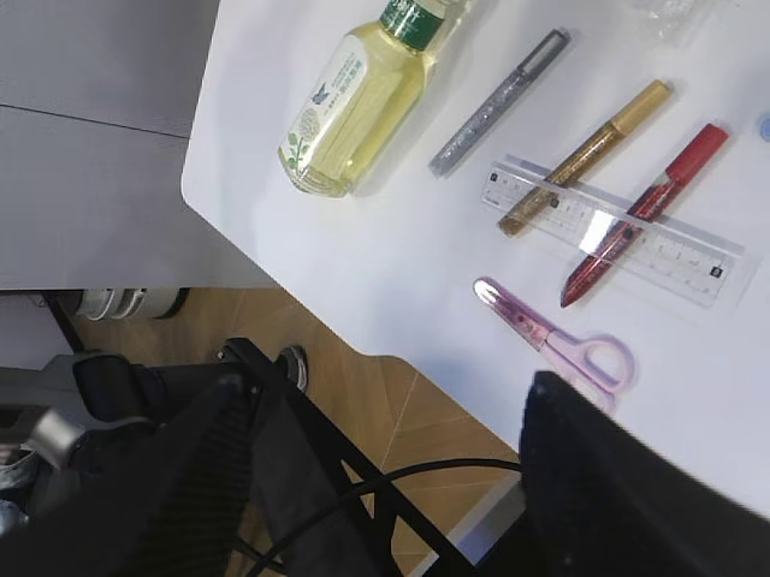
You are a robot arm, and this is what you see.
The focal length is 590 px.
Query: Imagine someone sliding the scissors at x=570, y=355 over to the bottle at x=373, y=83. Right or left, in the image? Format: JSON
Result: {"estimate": "left"}
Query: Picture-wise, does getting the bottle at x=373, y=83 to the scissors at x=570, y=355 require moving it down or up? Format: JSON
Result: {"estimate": "down"}
